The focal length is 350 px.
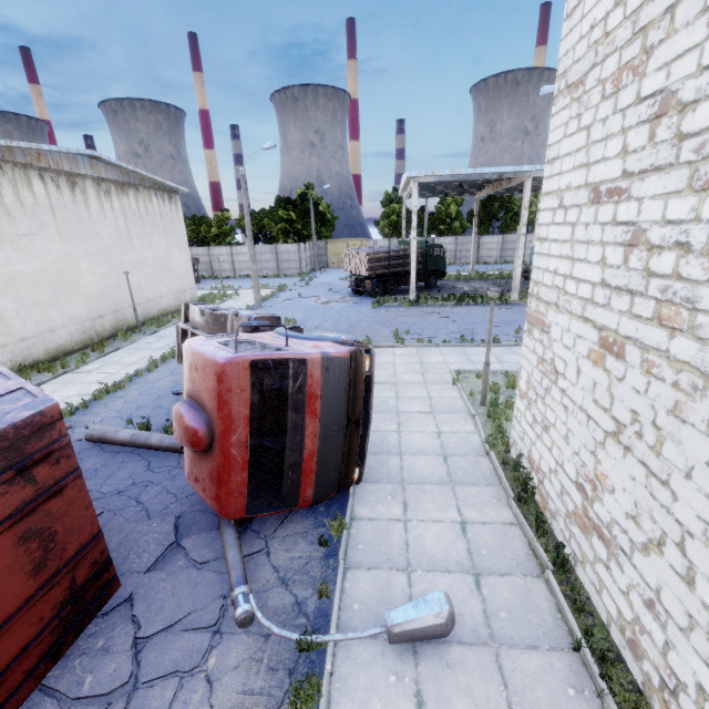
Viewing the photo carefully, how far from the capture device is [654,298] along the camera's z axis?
12.3 feet

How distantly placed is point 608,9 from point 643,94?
162cm

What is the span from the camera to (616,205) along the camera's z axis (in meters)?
4.37

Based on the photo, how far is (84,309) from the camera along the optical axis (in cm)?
1714

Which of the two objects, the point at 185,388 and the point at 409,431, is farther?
the point at 409,431

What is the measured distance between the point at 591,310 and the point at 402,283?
78.6 ft

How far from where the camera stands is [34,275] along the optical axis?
1471 cm

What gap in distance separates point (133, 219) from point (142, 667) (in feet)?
73.4

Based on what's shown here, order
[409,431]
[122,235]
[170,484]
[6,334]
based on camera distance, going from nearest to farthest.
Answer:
[170,484] < [409,431] < [6,334] < [122,235]

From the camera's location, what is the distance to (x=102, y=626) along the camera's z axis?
15.9 ft

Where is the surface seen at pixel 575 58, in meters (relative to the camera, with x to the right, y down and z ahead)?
(3.29, -4.41, 5.28)

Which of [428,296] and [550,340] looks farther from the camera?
[428,296]

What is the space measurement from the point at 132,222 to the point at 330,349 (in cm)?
2025

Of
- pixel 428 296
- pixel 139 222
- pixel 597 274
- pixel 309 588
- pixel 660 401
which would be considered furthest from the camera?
pixel 428 296

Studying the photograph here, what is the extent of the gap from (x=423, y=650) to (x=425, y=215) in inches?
1898

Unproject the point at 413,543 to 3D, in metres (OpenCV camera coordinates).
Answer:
(0.99, 3.17, 5.95)

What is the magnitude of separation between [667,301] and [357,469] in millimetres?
5547

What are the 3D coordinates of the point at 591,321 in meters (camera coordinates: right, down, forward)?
(3.28, -0.45, 4.92)

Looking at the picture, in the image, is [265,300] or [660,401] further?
[265,300]

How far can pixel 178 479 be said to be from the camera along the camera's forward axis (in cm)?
774

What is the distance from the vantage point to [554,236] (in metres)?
5.97

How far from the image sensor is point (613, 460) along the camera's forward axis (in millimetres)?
4461

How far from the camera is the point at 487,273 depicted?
1547 inches
